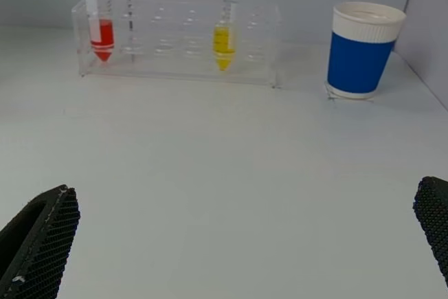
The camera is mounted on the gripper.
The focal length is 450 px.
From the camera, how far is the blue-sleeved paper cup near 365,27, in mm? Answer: About 459 mm.
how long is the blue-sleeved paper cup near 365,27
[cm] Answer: Roughly 11.0 cm at its longest.
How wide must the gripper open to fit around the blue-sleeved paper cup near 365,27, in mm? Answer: Best guess: 61 mm.
